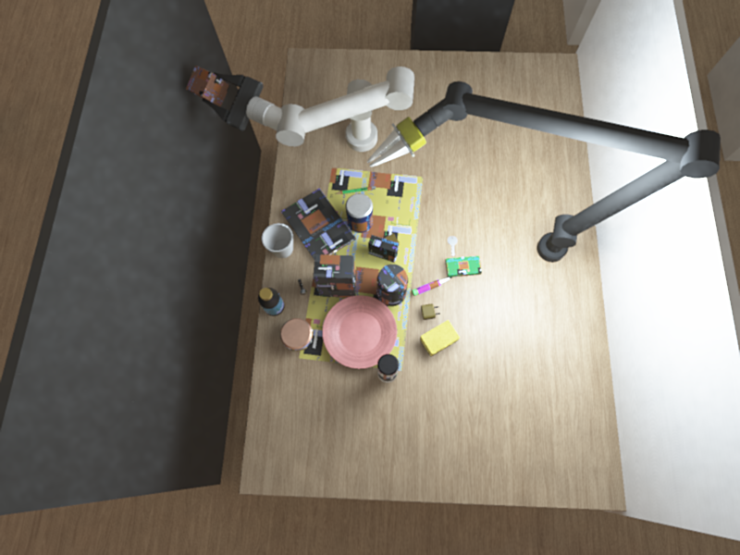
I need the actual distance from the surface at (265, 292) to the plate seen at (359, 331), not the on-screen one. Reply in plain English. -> The vector from the surface at (265, 292) to the plate seen at (359, 331) has a length of 28 centimeters.
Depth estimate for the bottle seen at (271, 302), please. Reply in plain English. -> Seen from the camera, the bottle seen at (271, 302) lies at a depth of 138 centimeters.
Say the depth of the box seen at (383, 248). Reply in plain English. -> Seen from the camera, the box seen at (383, 248) lies at a depth of 144 centimeters.
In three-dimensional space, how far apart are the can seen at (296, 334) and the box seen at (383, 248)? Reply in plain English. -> Going straight from the can seen at (296, 334) to the box seen at (383, 248) covers 33 centimeters.
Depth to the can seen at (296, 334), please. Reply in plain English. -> The range from the camera to the can seen at (296, 334) is 142 centimeters.
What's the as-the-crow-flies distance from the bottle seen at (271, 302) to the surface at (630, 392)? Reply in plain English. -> The 3D distance between the bottle seen at (271, 302) and the surface at (630, 392) comes to 92 centimeters.
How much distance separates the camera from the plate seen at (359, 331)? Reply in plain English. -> The range from the camera to the plate seen at (359, 331) is 145 centimeters.
